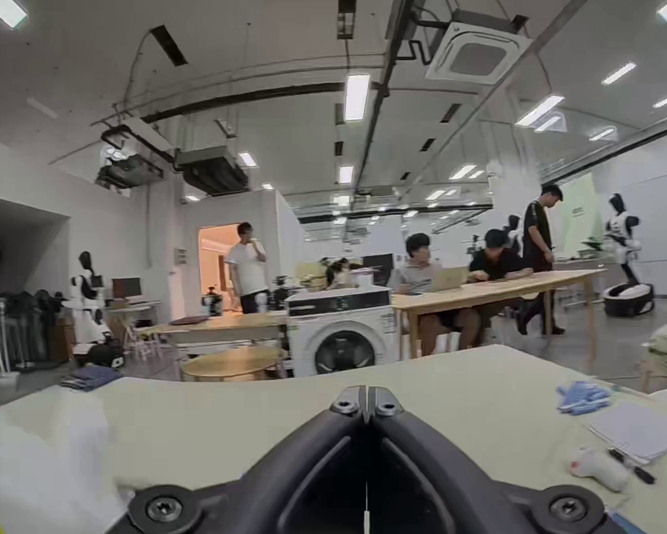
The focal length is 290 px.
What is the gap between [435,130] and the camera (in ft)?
26.80

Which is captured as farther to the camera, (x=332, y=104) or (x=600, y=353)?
(x=332, y=104)

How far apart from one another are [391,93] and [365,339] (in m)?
6.74

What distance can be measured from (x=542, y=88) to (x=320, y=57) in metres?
5.67

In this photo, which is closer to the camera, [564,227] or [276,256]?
[564,227]

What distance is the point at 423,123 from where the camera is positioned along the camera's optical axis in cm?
778.9

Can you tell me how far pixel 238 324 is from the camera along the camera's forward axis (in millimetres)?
1669

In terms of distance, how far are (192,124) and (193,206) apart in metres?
2.01

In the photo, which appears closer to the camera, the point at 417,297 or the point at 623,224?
the point at 417,297

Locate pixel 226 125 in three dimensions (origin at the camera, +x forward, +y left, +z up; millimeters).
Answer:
(7030, 2976, 3754)

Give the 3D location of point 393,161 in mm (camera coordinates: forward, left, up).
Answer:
(9220, -1958, 3535)

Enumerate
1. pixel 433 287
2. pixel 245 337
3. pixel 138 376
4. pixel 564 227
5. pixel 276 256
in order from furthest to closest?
pixel 276 256 > pixel 564 227 > pixel 138 376 > pixel 433 287 > pixel 245 337

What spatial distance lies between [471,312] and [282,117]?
7.04 m

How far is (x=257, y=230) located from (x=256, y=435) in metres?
6.21

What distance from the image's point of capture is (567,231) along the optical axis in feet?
13.14

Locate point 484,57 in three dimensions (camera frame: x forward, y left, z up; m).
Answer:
(2.508, -1.680, 2.442)

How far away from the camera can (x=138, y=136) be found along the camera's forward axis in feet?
12.69

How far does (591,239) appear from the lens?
277.6cm

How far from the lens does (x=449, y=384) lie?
808 millimetres

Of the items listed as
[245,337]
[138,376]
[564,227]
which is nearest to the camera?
[245,337]

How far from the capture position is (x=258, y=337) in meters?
1.70

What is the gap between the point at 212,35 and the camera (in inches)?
151.75

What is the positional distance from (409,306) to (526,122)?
5.00 m
